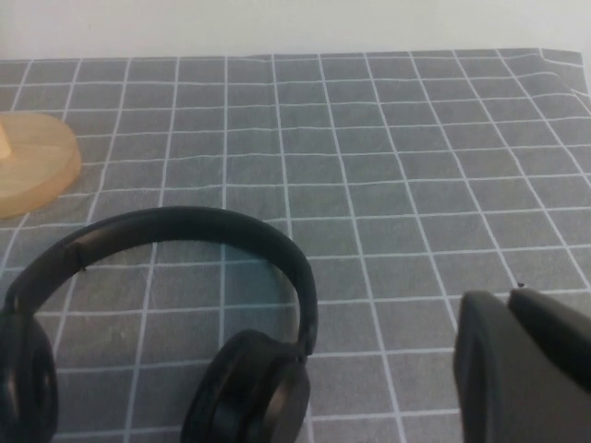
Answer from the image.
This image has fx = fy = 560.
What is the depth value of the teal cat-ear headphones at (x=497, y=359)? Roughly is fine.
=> I can't see the teal cat-ear headphones here.
Estimate depth: the surface at (x=562, y=223). Roughly is fine.
=> 45 cm.
Is it the headphones at (x=184, y=227) or the surface at (x=77, y=430) that's closer to the camera?
=> The surface at (x=77, y=430).
